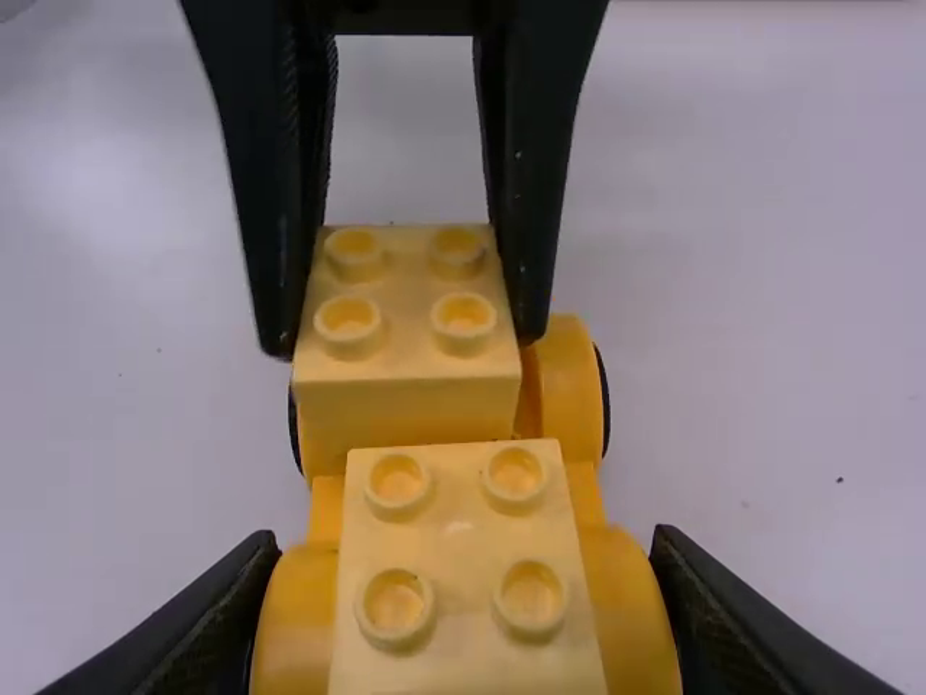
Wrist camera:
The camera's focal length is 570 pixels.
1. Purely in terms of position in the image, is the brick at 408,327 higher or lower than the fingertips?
higher
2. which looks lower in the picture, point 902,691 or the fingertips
point 902,691
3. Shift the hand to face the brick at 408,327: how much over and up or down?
0.9 centimetres left; 3.9 centimetres up
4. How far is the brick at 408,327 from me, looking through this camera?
~8.5 centimetres
